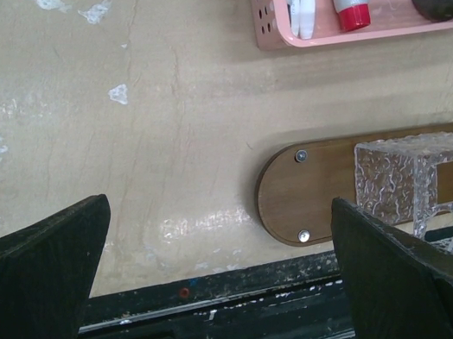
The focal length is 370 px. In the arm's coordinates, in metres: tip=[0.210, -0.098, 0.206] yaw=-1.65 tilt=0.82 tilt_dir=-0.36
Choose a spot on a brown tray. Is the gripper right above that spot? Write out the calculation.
Brown tray: pixel (300, 185)
Where the gripper would land: (164, 156)
Offset right in the image ≈ 0.125 m
Offset up in the image ≈ -0.028 m
Image right, in the arm's axes = (cos(yaw), sin(yaw)) = (cos(-1.65), sin(-1.65)) = (-0.079, -0.997)
Image up, in the arm's axes = (-sin(yaw), cos(yaw)) = (0.997, -0.079)
Move = offset right × image right + offset up × image up = 0.125 × (-0.079, -0.997) + (-0.028) × (0.997, -0.079) = (-0.038, -0.122) m
New position = tip + move = (0.210, -0.098) + (-0.038, -0.122) = (0.172, -0.220) m
Length of the move = √((-0.038)² + (-0.122)²) = 0.128 m
Lined up (within 0.02 m)? 0.128 ≥ 0.02, so no
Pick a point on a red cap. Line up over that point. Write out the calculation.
Red cap: pixel (355, 15)
Where the gripper would land: (164, 156)
Offset right in the image ≈ 0.175 m
Offset up in the image ≈ 0.134 m
Image right, in the arm's axes = (cos(yaw), sin(yaw)) = (cos(-1.65), sin(-1.65)) = (-0.079, -0.997)
Image up, in the arm's axes = (-sin(yaw), cos(yaw)) = (0.997, -0.079)
Move = offset right × image right + offset up × image up = 0.175 × (-0.079, -0.997) + 0.134 × (0.997, -0.079) = (0.120, -0.185) m
New position = tip + move = (0.210, -0.098) + (0.120, -0.185) = (0.330, -0.283) m
Length of the move = √(0.120² + (-0.185)²) = 0.221 m
Lined up before the move (within 0.02 m)? 0.221 ≥ 0.02, so no
